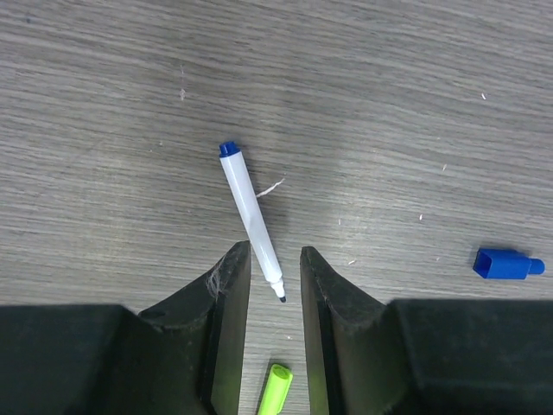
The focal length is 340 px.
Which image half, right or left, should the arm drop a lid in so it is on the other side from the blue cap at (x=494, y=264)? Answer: left
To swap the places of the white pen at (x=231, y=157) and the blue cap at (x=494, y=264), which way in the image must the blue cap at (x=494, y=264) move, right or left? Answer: left
